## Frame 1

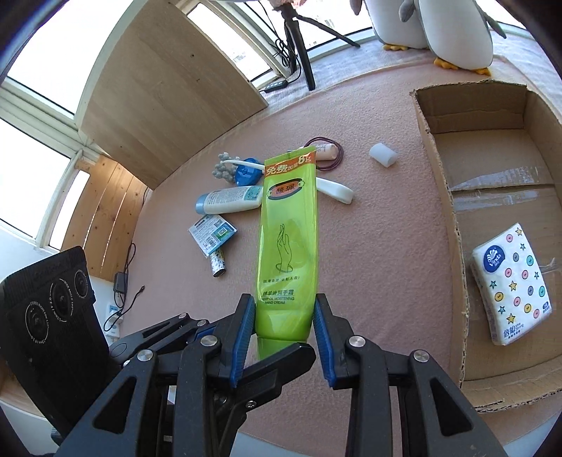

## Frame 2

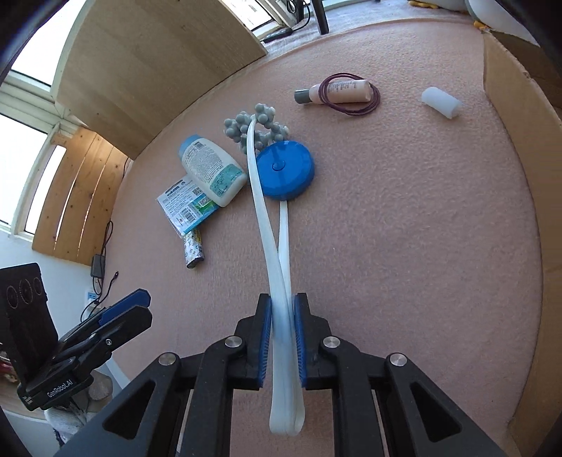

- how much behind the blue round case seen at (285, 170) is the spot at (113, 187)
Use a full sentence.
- Behind the blue round case seen at (285, 170), at a greater camera distance, sits the spot at (113, 187), by 41.0 cm.
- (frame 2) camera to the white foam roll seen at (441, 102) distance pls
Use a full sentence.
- The z-distance from the camera to the white foam roll seen at (441, 102) is 9.9 cm.
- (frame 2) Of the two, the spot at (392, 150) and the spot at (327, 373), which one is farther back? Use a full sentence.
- Between the spot at (392, 150) and the spot at (327, 373), the more distant from the lens is the spot at (392, 150).
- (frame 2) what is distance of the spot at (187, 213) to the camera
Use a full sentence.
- The distance between the lens and the spot at (187, 213) is 20.5 cm.
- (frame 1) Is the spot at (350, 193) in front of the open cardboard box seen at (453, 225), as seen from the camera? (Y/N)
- N
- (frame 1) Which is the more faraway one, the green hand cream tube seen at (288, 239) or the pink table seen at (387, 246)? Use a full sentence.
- Of the green hand cream tube seen at (288, 239) and the pink table seen at (387, 246), the one farther from the camera is the pink table.
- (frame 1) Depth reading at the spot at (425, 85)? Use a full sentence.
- The spot at (425, 85) lies at roughly 19.8 cm from the camera.
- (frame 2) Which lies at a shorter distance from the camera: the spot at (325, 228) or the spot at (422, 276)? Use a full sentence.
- Checking the spot at (325, 228) against the spot at (422, 276), the one with less depth is the spot at (422, 276).
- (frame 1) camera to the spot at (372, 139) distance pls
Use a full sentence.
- By my estimate, the spot at (372, 139) is 22.7 cm from the camera.
